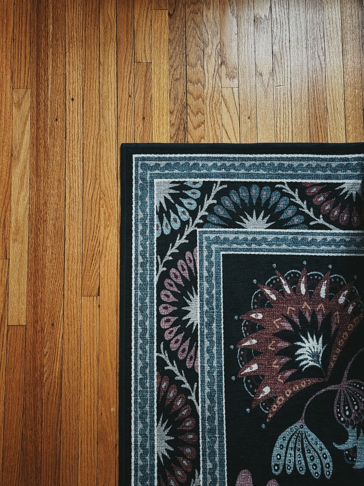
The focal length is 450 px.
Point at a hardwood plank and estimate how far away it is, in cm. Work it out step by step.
Pixel: (19, 208)
Edges: (17, 322), (21, 89)
Size in the image = √((21 - 17)² + (322 - 89)²) = 233 px
Real size ≈ 77.0 cm
Depth = focal length × real size / size in the image = 450 × 77.0 / 233 = 148.7 cm
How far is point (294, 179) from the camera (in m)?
1.470
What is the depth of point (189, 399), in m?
1.391
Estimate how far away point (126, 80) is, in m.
1.508
